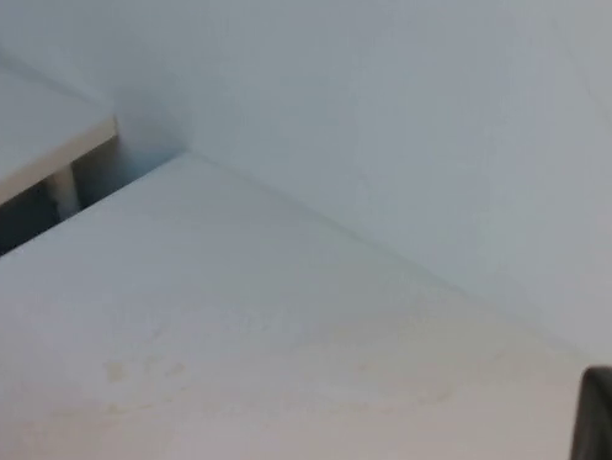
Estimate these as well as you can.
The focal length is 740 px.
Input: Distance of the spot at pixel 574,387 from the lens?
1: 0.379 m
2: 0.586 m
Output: 2
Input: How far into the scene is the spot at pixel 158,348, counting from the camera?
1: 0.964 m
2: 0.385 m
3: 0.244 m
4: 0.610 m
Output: 4
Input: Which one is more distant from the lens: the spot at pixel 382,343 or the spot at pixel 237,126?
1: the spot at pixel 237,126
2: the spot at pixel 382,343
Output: 1
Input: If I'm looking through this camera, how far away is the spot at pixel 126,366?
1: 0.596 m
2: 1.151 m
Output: 1
